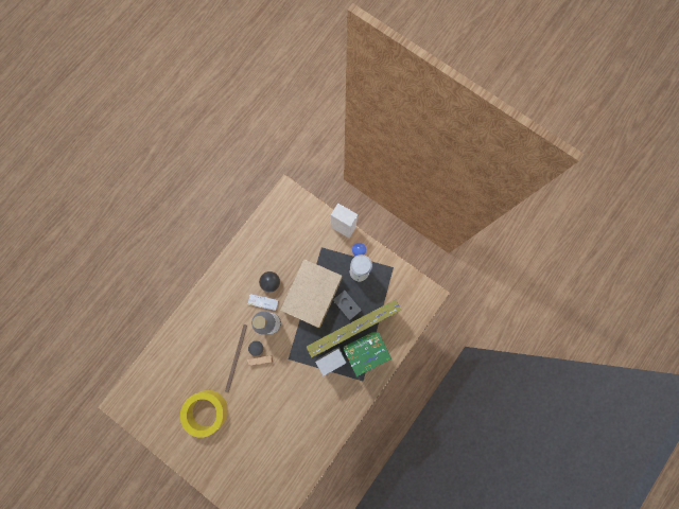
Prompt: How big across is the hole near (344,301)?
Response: around 2 cm

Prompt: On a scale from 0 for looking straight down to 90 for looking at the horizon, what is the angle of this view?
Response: around 10°

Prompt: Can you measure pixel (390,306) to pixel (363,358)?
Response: around 16 cm

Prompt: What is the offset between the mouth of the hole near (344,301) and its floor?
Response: around 1 cm

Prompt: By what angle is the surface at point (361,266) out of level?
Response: around 1°

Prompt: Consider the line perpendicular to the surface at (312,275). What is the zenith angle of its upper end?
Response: around 0°

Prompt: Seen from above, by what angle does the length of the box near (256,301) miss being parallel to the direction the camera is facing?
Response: around 77°

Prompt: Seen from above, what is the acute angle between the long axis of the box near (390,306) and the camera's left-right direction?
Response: around 27°

